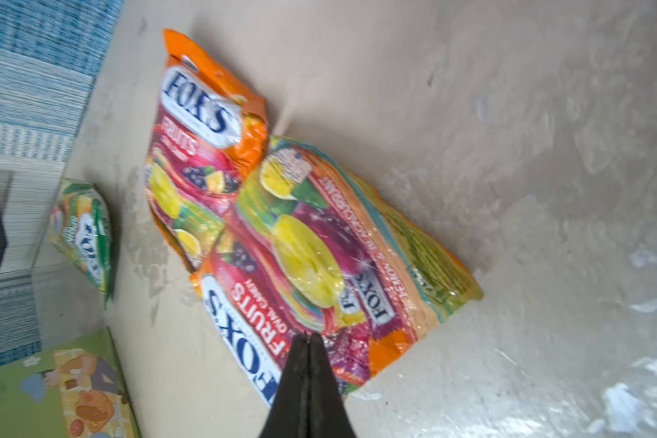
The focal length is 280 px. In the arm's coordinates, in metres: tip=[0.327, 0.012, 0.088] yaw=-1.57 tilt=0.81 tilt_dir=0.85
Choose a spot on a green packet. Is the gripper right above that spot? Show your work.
Green packet: at (79, 231)
Where the gripper would land: (361, 313)
Error right in the image ≈ -0.385 m
Error up in the image ≈ 0.016 m
Image right, in the arm's axes = (cos(yaw), sin(yaw)) = (cos(-1.57), sin(-1.57)) = (0.001, -1.000)
Image up, in the arm's axes = (-sin(yaw), cos(yaw)) = (1.000, 0.001)
Move = error right * image right + error up * image up = -0.385 * (0.001, -1.000) + 0.016 * (1.000, 0.001) = (0.016, 0.385) m
Goal = tip + move = (0.327, 0.012) + (0.016, 0.385) = (0.343, 0.397) m
Length of the move = sqrt(0.016^2 + 0.385^2) = 0.385 m
Lined up (within 0.02 m)? 0.385 >= 0.02, so no
